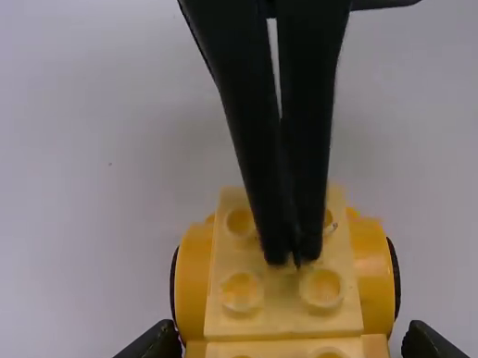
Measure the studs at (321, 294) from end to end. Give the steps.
Actual size: about 1.0 cm
Edge pixels: (321, 267), (321, 314)
Size in pixels = 314 - 267 = 47 px
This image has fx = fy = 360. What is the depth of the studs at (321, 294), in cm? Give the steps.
Depth = focal length * actual size / size in pixels = 360 * 1.0 / 47 = 7.7 cm
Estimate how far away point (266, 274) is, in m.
0.08
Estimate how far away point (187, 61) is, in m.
0.20
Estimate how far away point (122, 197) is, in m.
0.14
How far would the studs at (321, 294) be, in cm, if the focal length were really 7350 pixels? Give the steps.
Depth = focal length * actual size / size in pixels = 7350 * 1.0 / 47 = 156.4 cm
